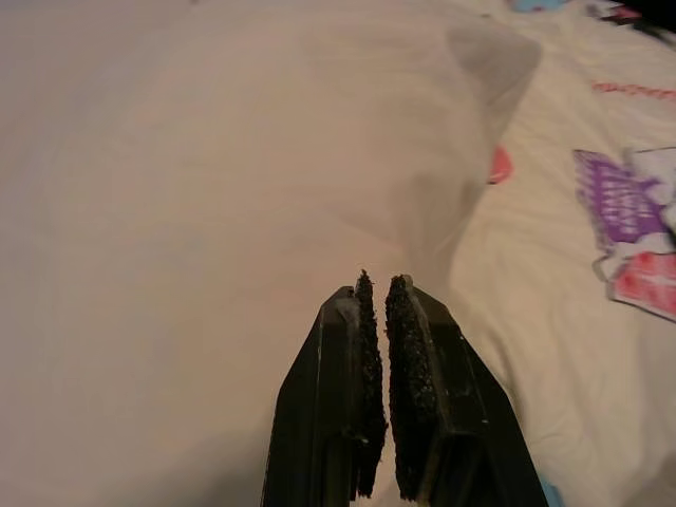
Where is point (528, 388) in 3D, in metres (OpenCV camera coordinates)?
(0.148, 0.109, 0.331)

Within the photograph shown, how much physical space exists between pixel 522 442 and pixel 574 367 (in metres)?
0.32

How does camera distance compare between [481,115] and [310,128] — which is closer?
[310,128]

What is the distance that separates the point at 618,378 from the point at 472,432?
0.35 meters

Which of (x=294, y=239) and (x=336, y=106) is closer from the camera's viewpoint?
(x=294, y=239)

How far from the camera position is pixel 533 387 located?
0.33 meters

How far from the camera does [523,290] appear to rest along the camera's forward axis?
0.36 m

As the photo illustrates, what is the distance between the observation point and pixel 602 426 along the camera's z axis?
32.9cm

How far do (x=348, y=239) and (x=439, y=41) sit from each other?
0.21 m

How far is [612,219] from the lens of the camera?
1.345 ft

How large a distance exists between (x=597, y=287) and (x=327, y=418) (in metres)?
0.38

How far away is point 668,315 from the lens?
37.0 cm

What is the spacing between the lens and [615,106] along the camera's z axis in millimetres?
525

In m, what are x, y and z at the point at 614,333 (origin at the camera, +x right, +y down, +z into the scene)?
(0.230, 0.071, 0.354)

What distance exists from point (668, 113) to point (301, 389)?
2.094ft

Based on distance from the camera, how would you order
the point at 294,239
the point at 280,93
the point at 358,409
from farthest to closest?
1. the point at 280,93
2. the point at 294,239
3. the point at 358,409

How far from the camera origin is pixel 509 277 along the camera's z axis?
365 mm

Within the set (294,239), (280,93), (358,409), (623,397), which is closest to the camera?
(358,409)

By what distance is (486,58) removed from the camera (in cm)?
38.6

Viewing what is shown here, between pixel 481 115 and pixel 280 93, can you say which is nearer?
pixel 280 93

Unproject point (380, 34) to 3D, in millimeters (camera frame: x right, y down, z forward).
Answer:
(33, -169, 336)

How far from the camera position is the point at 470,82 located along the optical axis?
357 millimetres

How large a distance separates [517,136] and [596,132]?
0.10 meters
